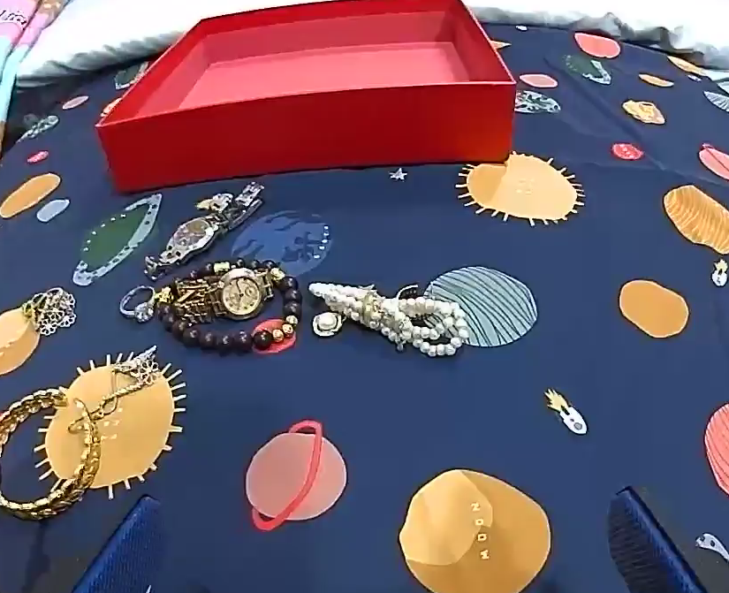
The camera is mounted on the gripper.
nearer of the point at (559, 435) and the point at (128, 342)	the point at (559, 435)
nearer of the point at (96, 201) and the point at (456, 277)	the point at (456, 277)
the point at (675, 366) camera depth	198 millimeters
the point at (49, 330) depth	242 millimeters
